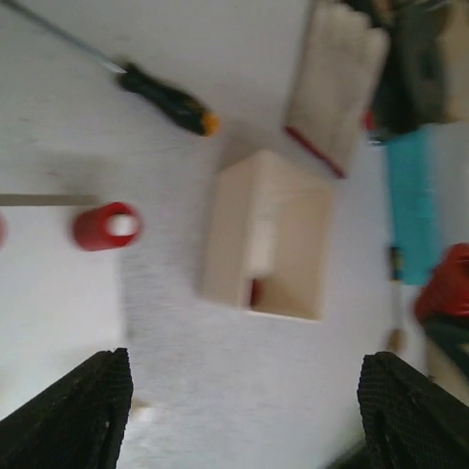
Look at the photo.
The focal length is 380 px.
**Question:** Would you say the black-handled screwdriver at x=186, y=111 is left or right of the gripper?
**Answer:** Relative to the gripper, the black-handled screwdriver at x=186, y=111 is on the left.

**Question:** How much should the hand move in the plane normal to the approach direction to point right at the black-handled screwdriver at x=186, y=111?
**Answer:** In the tool frame, pointing the fingers straight at the black-handled screwdriver at x=186, y=111 calls for a shift of 0.058 m left and 0.028 m up.

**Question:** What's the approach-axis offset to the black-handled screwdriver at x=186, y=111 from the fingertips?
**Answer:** Along the gripper's pointing direction, the black-handled screwdriver at x=186, y=111 lies ahead of the fingertips by 0.280 m.

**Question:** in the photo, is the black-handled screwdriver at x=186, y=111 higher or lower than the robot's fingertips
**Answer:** In the photo, the black-handled screwdriver at x=186, y=111 appears higher than the robot's fingertips.

